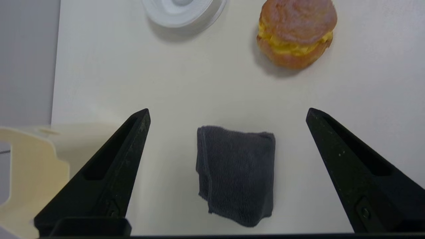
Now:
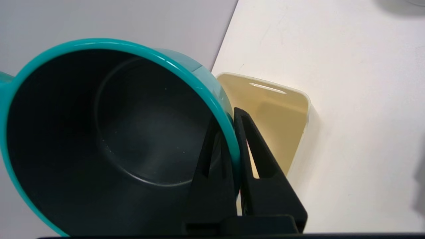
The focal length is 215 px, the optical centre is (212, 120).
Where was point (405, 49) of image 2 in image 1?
[180, 65]
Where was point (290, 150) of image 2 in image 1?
hidden
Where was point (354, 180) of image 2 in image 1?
[168, 177]
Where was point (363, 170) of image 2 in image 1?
[172, 168]
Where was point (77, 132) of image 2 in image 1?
out of view
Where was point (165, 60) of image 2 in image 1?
moved
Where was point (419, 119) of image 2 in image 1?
[196, 122]
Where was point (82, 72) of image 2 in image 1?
out of view
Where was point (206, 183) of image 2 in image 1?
on the gripper
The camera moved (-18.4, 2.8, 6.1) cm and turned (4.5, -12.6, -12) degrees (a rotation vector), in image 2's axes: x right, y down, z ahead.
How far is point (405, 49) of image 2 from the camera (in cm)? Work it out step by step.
Match in image 1: (180, 65)
Lens distortion: small
Corrected for the turn = (180, 65) rotated by (-4.5, 12.6, 12) degrees = (238, 82)
Parallax in x = 238 - 405 = -167 px
Pixels from centre = 238 - 212 = 26 px
Depth = (focal length * move right - pixels from centre * move ahead) / parallax = (215 * (-18.4) - 26 * 6.1) / (-167) = (-3956 - 158.6) / (-167) = -4114.6 / (-167) = 24.6 cm
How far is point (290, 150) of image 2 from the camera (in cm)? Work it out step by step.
Match in image 1: hidden, so can't triangulate
Depth by eye: about 29.8 cm
